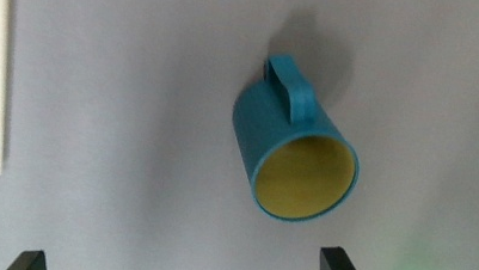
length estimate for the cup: 12 centimetres
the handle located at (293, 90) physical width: 2 centimetres
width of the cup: 7 centimetres
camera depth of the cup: 36 centimetres
